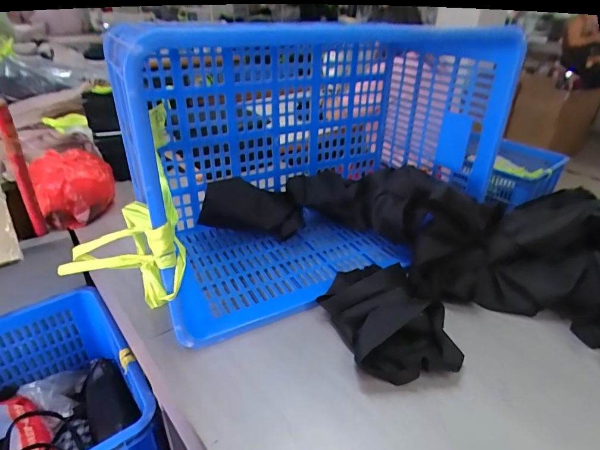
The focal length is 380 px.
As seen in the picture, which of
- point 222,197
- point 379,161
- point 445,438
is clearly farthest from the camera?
point 379,161

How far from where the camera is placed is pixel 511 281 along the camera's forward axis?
63.5 cm

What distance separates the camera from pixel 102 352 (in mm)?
904

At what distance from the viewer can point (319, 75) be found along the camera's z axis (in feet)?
2.609

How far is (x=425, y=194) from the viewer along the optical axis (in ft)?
2.157

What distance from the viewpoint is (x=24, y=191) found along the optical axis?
2.409ft

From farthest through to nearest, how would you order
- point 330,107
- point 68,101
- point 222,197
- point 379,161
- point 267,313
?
point 68,101 > point 379,161 > point 330,107 > point 222,197 > point 267,313

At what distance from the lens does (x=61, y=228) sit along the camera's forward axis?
2.660ft

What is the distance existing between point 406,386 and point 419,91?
0.588m

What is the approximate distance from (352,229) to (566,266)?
377 mm

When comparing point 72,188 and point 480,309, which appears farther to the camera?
point 72,188

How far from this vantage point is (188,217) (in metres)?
0.780

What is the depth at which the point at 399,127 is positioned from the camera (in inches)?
33.34

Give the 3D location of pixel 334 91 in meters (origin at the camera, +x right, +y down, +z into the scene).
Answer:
(0.075, -0.293, 0.835)

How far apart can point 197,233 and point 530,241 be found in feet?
2.011

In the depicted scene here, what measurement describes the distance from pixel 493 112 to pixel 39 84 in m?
1.590

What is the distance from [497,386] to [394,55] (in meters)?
0.694

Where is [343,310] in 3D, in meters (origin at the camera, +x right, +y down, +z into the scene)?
(0.069, 0.135, 0.598)

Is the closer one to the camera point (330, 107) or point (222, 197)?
point (222, 197)

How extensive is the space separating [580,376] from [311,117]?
2.183 ft

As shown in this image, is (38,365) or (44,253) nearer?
(44,253)

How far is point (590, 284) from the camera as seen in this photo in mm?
593

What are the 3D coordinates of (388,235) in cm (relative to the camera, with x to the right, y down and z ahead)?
(17.4, 2.1, 74.7)
